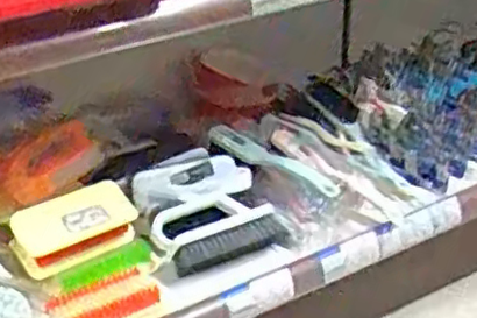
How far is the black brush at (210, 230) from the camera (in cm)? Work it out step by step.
Edges: (155, 249), (273, 206)
Real span across the line of sight ≈ 14.8 cm
Apparent span = sqrt((273 - 155)^2 + (249 - 206)^2) = 126 px
Focal length ≈ 800 px
Distance = focal length * real span / apparent span = 800 * 14.8 / 126 = 94.0 cm
